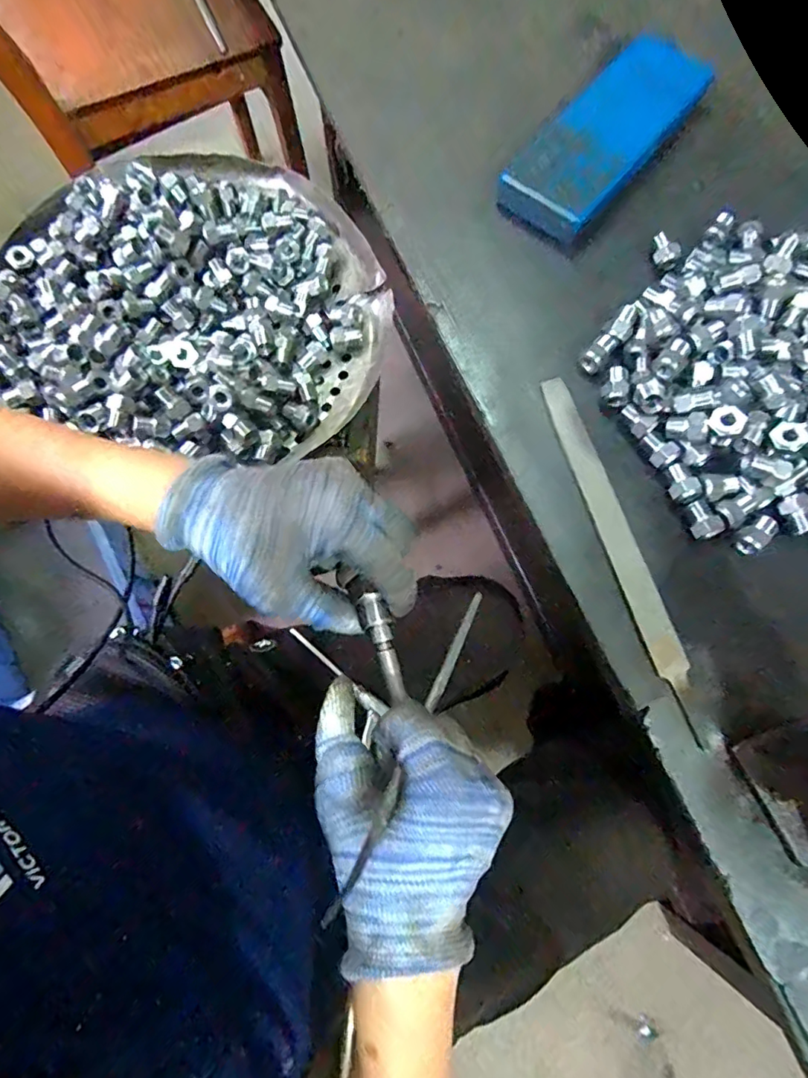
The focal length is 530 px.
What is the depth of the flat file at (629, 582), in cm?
40.5
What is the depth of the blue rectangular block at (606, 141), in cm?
50.2
